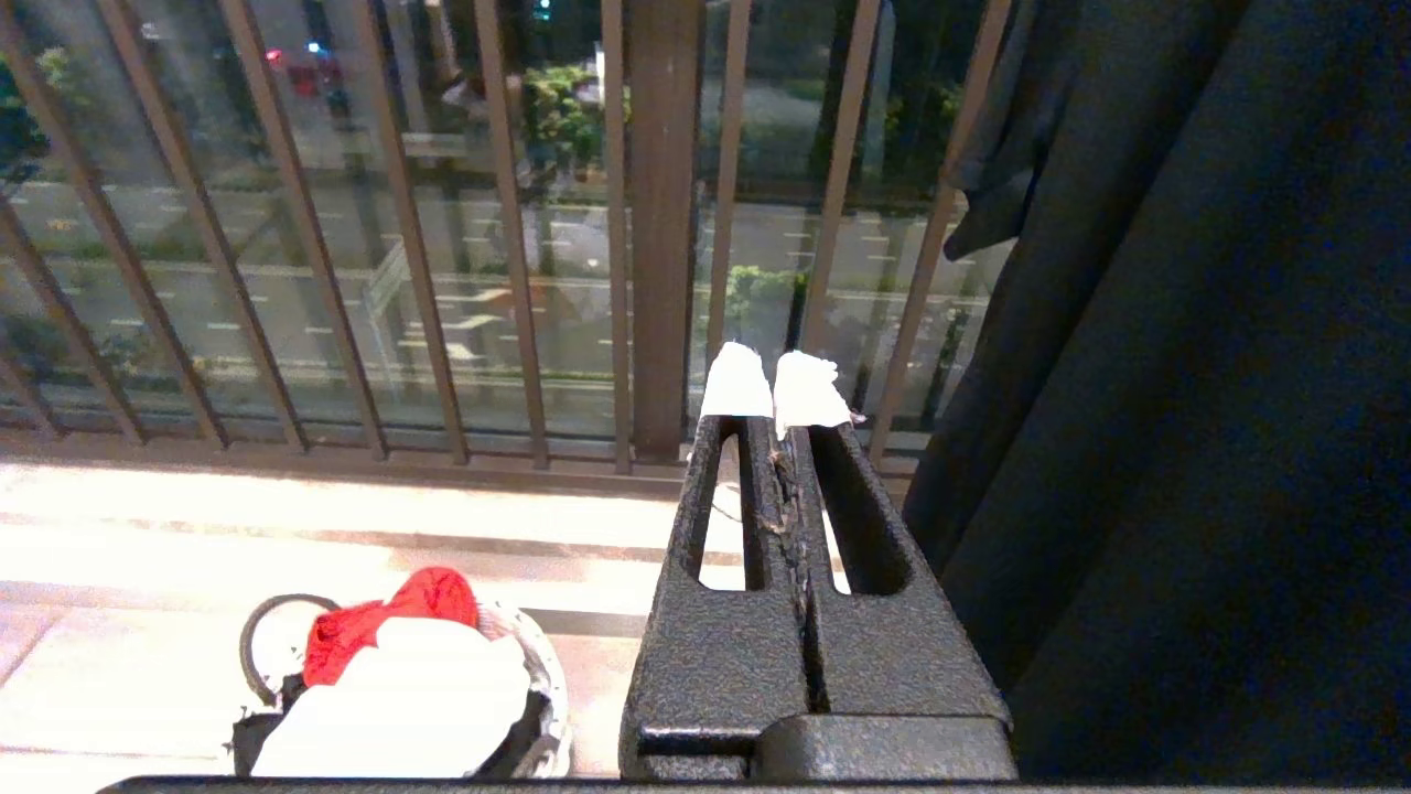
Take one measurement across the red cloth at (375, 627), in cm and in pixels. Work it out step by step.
Real size ≈ 20.8 cm
Endpoints: (306, 655), (471, 590)
Size in pixels = sqrt((471 - 306)^2 + (655 - 590)^2) = 177 px
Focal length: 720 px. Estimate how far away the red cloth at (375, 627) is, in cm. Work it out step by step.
Distance = focal length * real size / size in pixels = 720 * 20.8 / 177 = 84.6 cm
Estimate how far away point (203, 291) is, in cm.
95.7
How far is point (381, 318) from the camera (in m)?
0.985
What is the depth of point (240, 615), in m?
1.252
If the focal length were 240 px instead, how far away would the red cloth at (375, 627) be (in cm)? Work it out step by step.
Distance = focal length * real size / size in pixels = 240 * 20.8 / 177 = 28.2 cm
